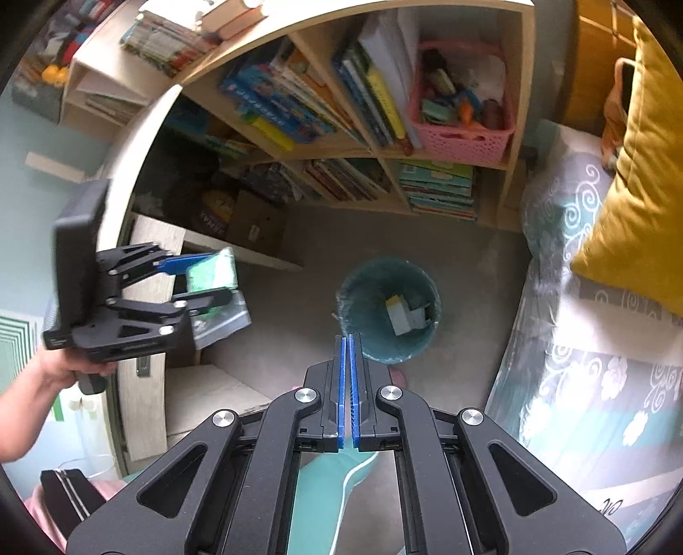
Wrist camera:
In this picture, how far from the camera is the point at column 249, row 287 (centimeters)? about 110.2 centimeters
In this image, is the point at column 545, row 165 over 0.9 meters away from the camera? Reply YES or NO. NO
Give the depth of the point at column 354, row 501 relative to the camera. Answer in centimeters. about 74.8 centimeters
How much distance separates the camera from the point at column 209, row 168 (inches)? about 31.3 inches
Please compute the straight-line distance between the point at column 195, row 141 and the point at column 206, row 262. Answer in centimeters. about 66.6 centimeters
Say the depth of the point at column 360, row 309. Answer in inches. about 27.5 inches
